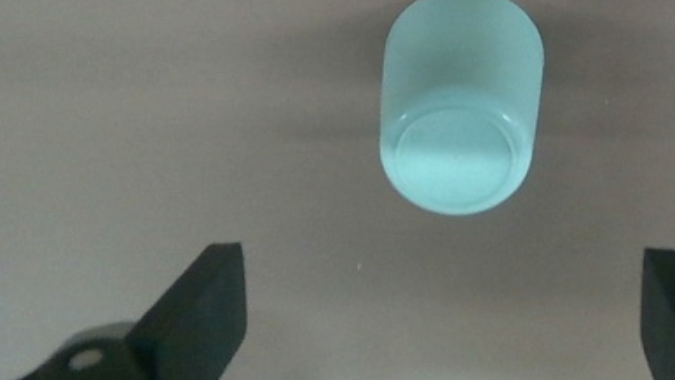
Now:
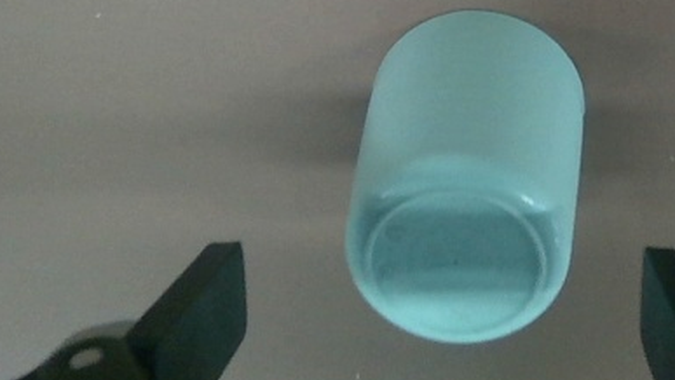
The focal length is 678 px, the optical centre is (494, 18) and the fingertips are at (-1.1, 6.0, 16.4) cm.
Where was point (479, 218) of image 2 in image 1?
[472, 127]
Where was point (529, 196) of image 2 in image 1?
[506, 114]
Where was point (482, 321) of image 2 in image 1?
[469, 197]
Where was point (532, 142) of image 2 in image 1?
[508, 81]
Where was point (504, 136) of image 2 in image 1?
[489, 77]
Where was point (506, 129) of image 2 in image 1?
[490, 72]
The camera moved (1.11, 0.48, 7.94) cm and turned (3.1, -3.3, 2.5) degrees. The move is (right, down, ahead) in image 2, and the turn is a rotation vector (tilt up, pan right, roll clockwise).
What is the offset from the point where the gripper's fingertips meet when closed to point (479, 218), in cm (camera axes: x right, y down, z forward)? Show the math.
In image 1: (472, 127)
Lens distortion: small
Corrected for the turn = (472, 127) rotated by (-3.1, 3.3, -2.5) degrees = (517, 165)
Parallax in y = 165 - 218 = -53 px
Pixels from centre = 165 - 18 = 147 px
Depth = (focal length * move down - pixels from centre * move ahead) / parallax = (678 * 0.48 - 147 * 7.94) / (-53) = (325.44 - 1167.18) / (-53) = -841.74 / (-53) = 15.9 cm
Right of the camera = (x - centre x) * depth / focal length = (479 - 494) * 15.9 / 678 = -0.4 cm
Down from the camera = (y - centre y) * depth / focal length = (218 - 18) * 15.9 / 678 = 4.7 cm
Offset = (right, down, depth) - fingertips = (-0.4, 4.7, 15.9) - (-1.1, 6.0, 16.4) = (0.7, -1.3, -0.5) cm
If I closed now, would that point be between the fingertips? maybe
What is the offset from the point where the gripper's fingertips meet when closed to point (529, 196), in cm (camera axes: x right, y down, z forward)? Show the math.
In image 1: (506, 114)
Lens distortion: small
Corrected for the turn = (506, 114) rotated by (-3.1, 3.3, -2.5) degrees = (550, 151)
Parallax in y = 151 - 196 = -45 px
Pixels from centre = 151 - 18 = 133 px
Depth = (focal length * move down - pixels from centre * move ahead) / parallax = (678 * 0.48 - 133 * 7.94) / (-45) = (325.44 - 1056.02) / (-45) = -730.58 / (-45) = 16.2 cm
Right of the camera = (x - centre x) * depth / focal length = (529 - 494) * 16.2 / 678 = 0.8 cm
Down from the camera = (y - centre y) * depth / focal length = (196 - 18) * 16.2 / 678 = 4.3 cm
Offset = (right, down, depth) - fingertips = (0.8, 4.3, 16.2) - (-1.1, 6.0, 16.4) = (1.9, -1.7, -0.2) cm
If I closed now, would that point be between the fingertips? maybe
